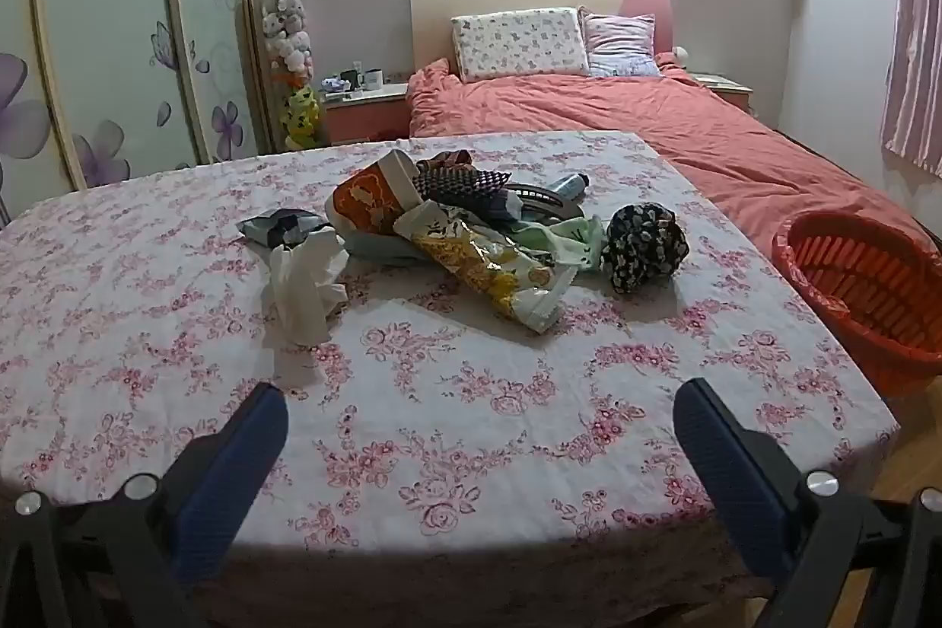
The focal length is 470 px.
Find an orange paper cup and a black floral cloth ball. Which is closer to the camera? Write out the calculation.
Orange paper cup: pixel (367, 205), depth ≈ 37.7 cm
Black floral cloth ball: pixel (641, 235), depth ≈ 33.7 cm
Compare the depths: 33.7 < 37.7
Closer: black floral cloth ball
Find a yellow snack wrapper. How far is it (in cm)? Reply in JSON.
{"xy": [485, 266], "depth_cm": 33.6}
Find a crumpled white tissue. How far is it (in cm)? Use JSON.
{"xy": [306, 285], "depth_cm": 30.2}
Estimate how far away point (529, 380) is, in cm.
28.2
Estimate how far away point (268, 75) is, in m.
2.116
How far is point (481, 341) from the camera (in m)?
0.312
